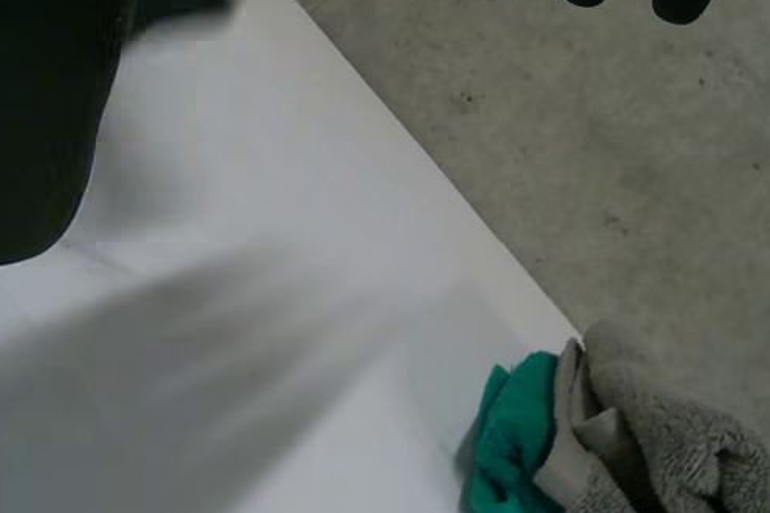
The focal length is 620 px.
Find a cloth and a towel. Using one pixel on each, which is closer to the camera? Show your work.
Cloth: pixel (709, 469), depth: about 25.0 cm
Towel: pixel (594, 446), depth: about 30.1 cm
Comparison: 25.0 < 30.1
Answer: cloth
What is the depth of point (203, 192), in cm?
32.7
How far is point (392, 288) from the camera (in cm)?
41.4
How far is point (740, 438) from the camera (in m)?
0.251
